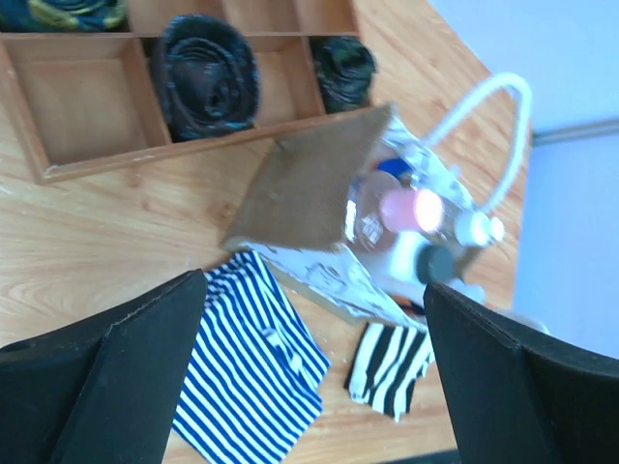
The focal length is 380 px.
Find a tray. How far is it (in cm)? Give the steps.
Location: (82, 105)
Endpoints: (6, 108), (308, 47)
Size in the image = sqrt((308 - 6)^2 + (108 - 47)^2) = 308 px
Physical size ≈ 26.3 cm
Distance = focal length * physical size / size in the image = 380 * 26.3 / 308 = 32.4 cm
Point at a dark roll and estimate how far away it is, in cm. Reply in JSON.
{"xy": [203, 63], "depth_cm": 29.8}
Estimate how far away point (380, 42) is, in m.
0.53
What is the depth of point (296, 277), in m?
0.41
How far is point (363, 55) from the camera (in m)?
0.40
